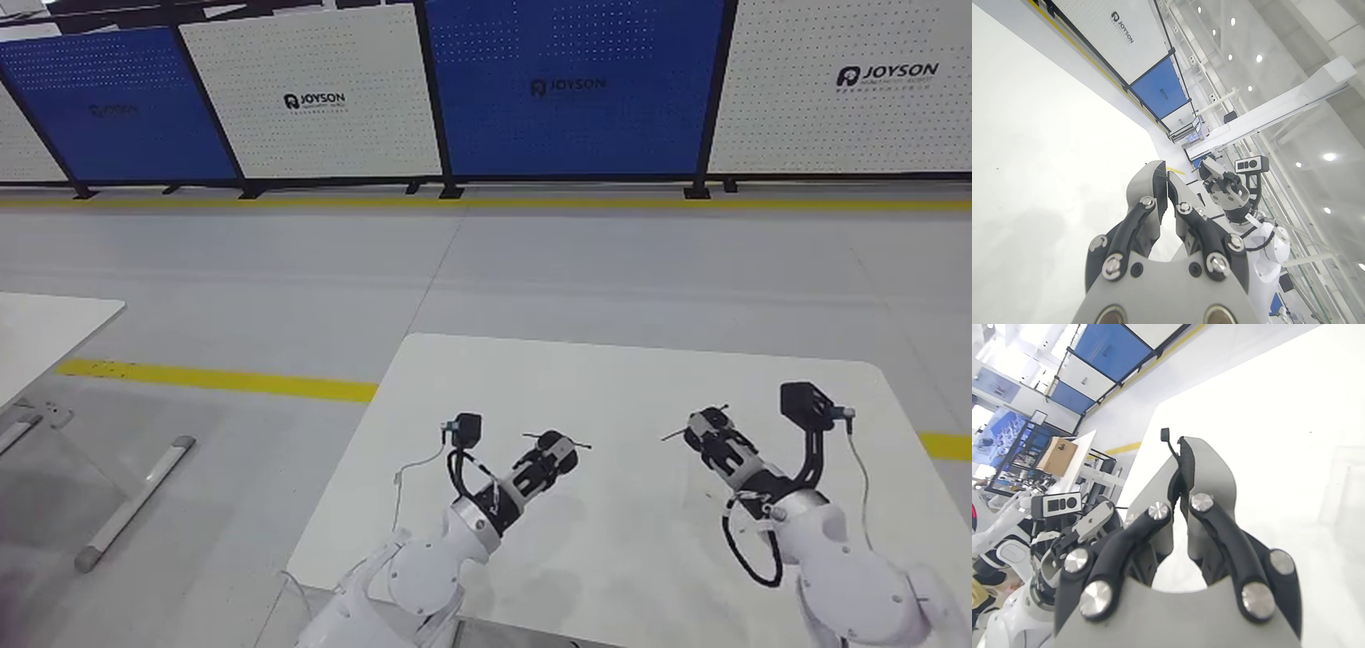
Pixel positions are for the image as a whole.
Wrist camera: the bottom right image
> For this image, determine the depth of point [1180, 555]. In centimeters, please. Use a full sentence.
From the lens, point [1180, 555] is about 42.8cm away.
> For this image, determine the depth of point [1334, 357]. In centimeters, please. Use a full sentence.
From the lens, point [1334, 357] is about 26.8cm away.
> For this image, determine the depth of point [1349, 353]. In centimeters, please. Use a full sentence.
From the lens, point [1349, 353] is about 25.1cm away.
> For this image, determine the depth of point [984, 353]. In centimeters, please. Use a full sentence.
From the lens, point [984, 353] is about 422.8cm away.
